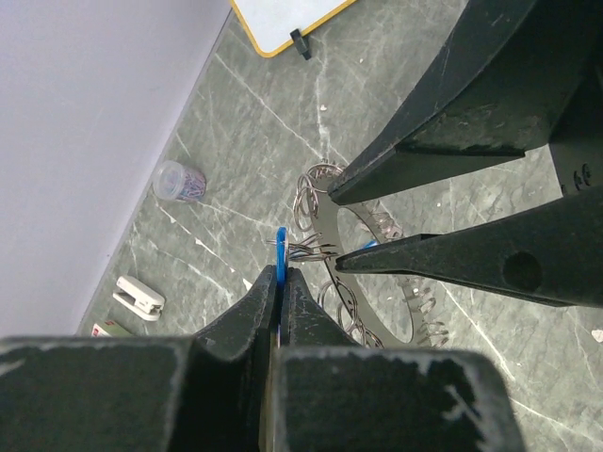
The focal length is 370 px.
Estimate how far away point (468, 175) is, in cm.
39.1
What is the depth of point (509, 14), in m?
0.07
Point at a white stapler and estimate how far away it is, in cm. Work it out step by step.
Pixel: (135, 296)
Edges: (131, 309), (146, 286)
Size in the image = sqrt((146 - 131)**2 + (309 - 286)**2) = 27 px
True size ~ 4.4 cm
Depth = focal length * true size / size in the image = 370 * 4.4 / 27 = 60.3 cm
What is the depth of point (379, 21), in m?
0.47
